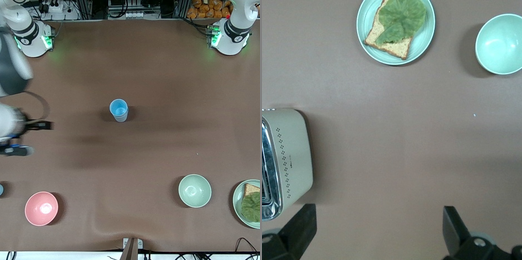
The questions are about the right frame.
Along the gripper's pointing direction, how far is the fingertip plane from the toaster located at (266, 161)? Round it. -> 30 cm
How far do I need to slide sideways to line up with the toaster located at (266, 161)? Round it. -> left by 27 cm
